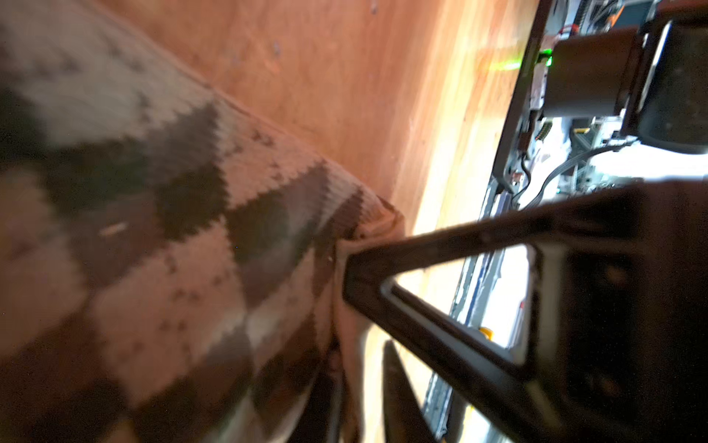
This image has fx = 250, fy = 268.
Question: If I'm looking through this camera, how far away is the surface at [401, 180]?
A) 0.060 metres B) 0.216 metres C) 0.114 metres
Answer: C) 0.114 metres

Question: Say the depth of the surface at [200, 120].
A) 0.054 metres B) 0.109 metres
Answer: A) 0.054 metres

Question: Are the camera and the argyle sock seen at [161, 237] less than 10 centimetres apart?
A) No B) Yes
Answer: B) Yes

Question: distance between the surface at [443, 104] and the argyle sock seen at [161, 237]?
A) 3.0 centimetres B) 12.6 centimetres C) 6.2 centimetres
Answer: B) 12.6 centimetres

